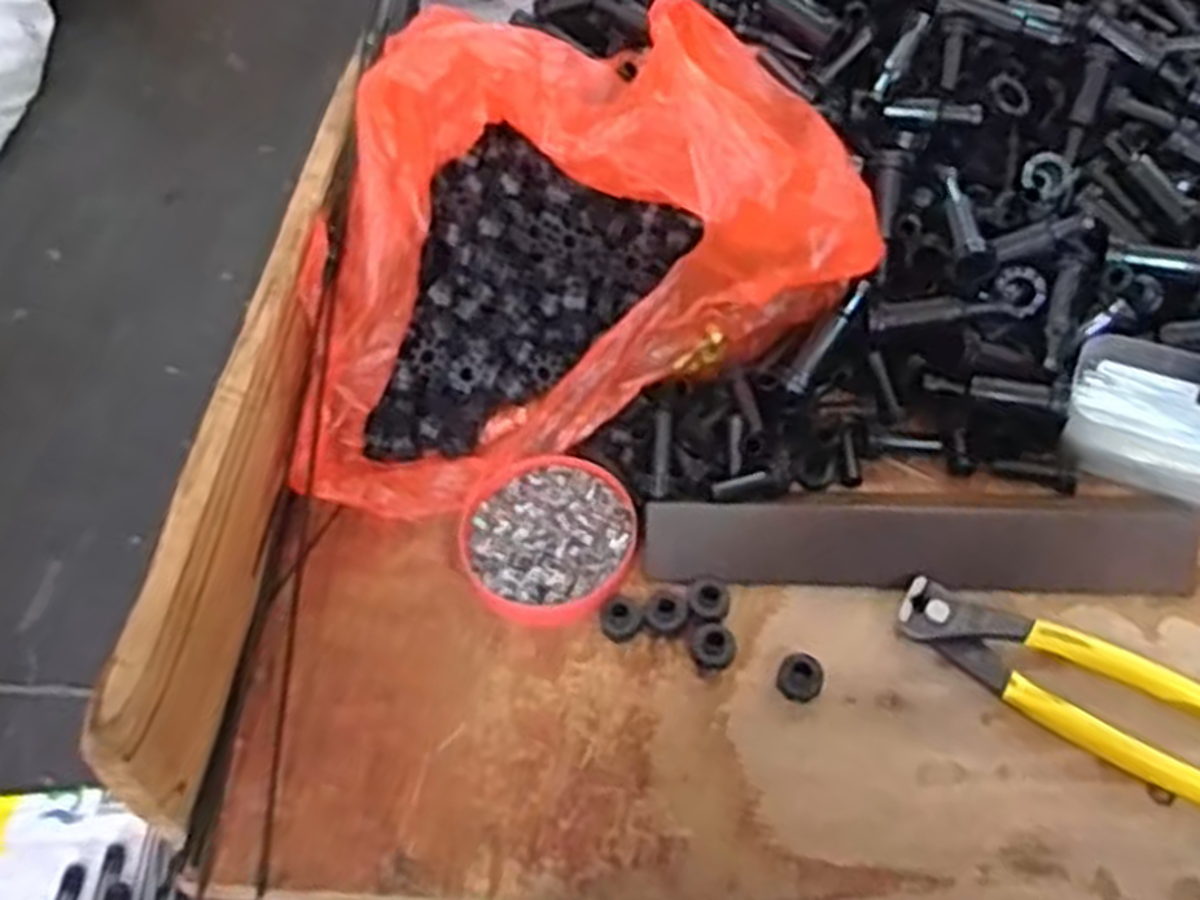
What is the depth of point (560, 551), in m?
0.518
